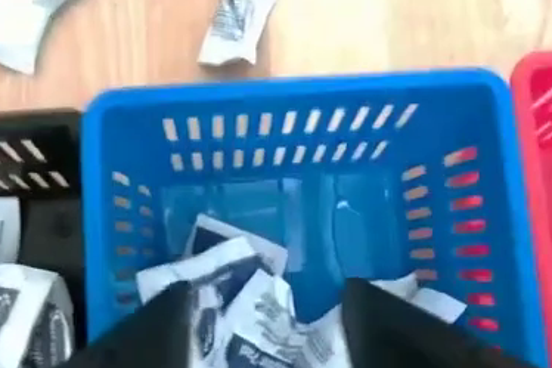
Input: Does aligning the hand with the blue bin seen at [319, 139] involve moving right?
Output: yes
Input: Sideways and up-down adjustment to point the claw at the packets seen at [253, 349]? Round it.
Output: Move 0 cm to the left and 3 cm down to align with the packets seen at [253, 349].
Input: How far forward along the gripper's pointing direction does the packets seen at [253, 349] sit relative to the gripper's fingertips? Round it.
Output: 3 cm from the fingertips.
Input: How far forward of the tool tip is the blue bin seen at [319, 139], along the tool axis? Round it.
Output: Roughly 6 cm.
